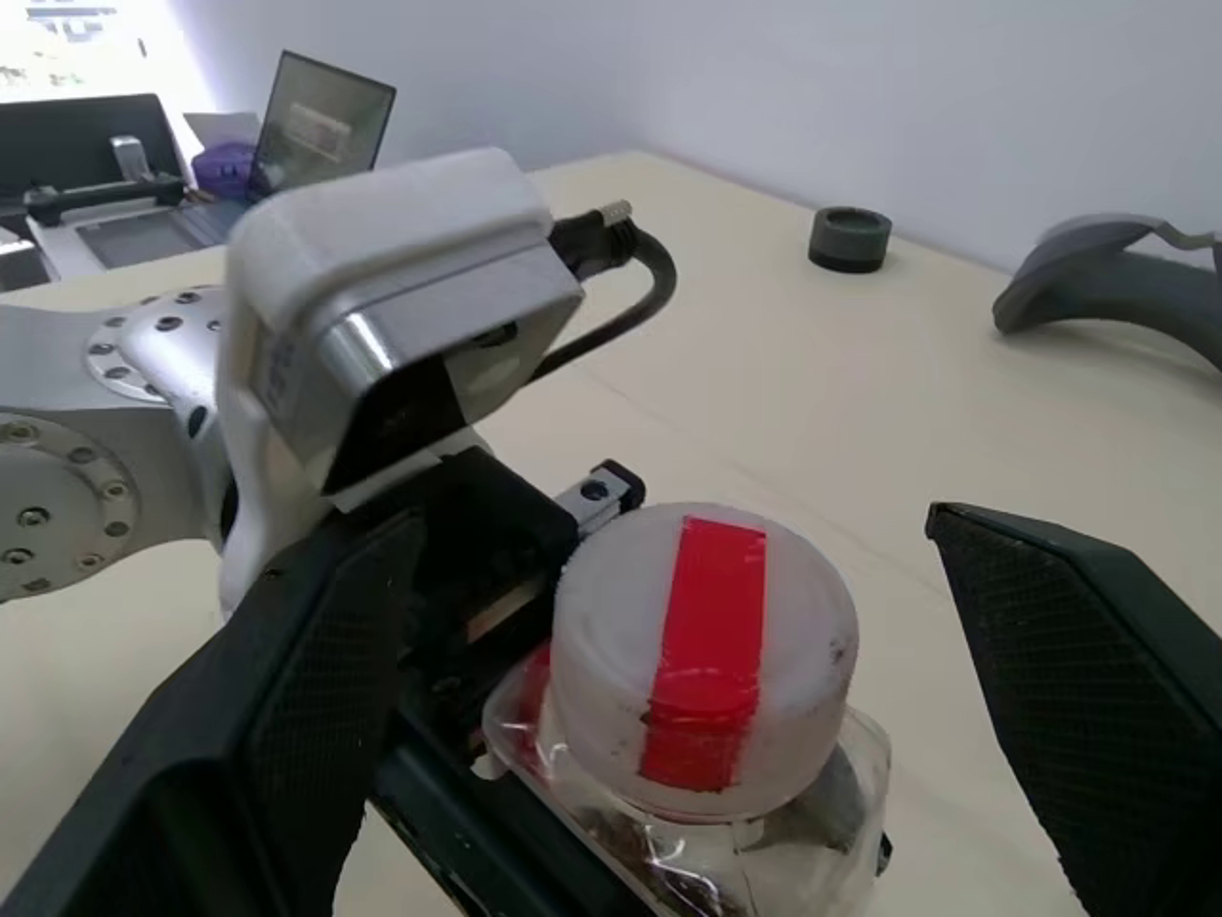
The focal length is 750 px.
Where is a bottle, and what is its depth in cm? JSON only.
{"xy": [680, 725], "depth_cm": 8.4}
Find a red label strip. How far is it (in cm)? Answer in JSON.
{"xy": [707, 679], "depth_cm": 8.5}
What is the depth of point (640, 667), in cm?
8.7
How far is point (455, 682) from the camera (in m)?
0.126
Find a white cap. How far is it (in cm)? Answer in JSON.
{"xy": [707, 635], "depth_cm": 8.9}
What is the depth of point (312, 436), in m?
0.102
